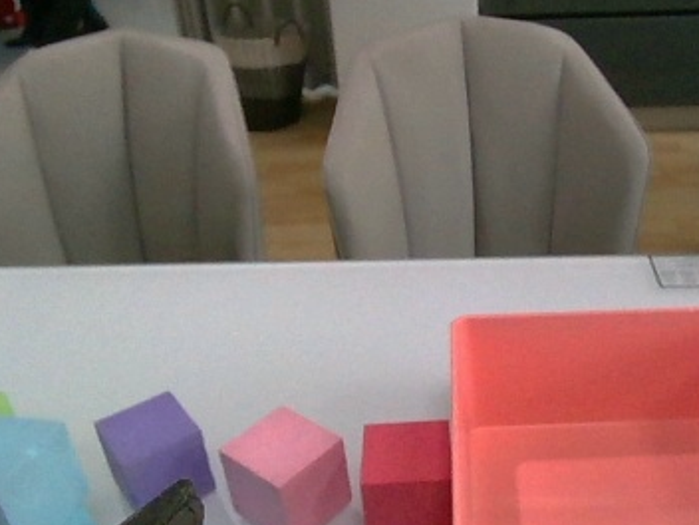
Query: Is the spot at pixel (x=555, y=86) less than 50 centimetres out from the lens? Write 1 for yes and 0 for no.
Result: 0
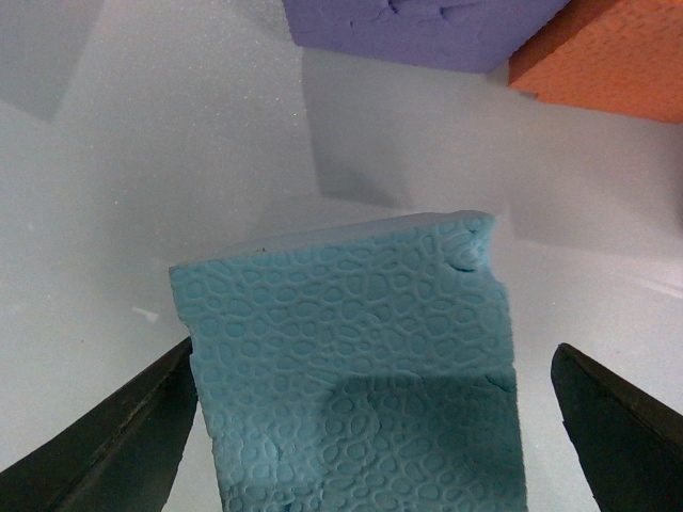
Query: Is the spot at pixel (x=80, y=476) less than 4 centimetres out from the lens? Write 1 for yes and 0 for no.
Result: 0
